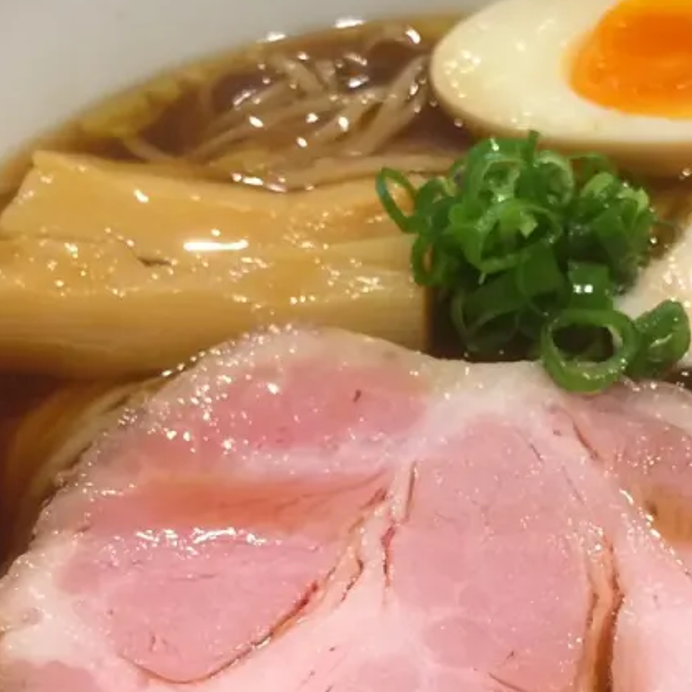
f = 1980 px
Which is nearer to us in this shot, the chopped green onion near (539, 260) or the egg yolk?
chopped green onion
